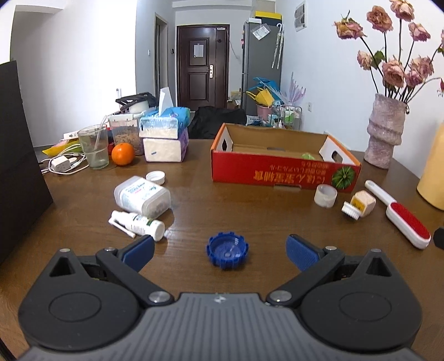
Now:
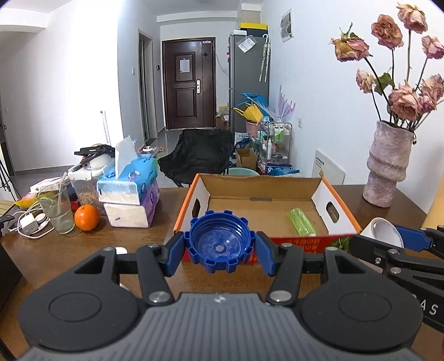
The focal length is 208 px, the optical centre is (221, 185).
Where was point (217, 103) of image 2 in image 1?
[229, 88]
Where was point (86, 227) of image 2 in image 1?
[122, 161]
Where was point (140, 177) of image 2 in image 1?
[179, 117]
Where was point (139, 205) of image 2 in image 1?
[177, 139]
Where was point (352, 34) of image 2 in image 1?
[350, 19]
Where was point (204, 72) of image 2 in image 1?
[217, 58]
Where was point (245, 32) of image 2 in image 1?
[259, 21]
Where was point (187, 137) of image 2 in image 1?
[202, 114]
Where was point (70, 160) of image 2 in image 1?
hidden
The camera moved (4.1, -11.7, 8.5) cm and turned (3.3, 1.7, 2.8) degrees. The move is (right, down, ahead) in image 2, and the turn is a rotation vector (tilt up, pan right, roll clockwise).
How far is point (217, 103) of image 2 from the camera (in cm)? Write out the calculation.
Same point in image 1: (229, 88)
Lens distortion: too large to triangulate
Estimated depth: about 434.3 cm
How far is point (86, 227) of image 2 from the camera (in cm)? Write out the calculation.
Same point in image 1: (122, 161)
Lens distortion: too large to triangulate
Estimated depth: about 39.2 cm
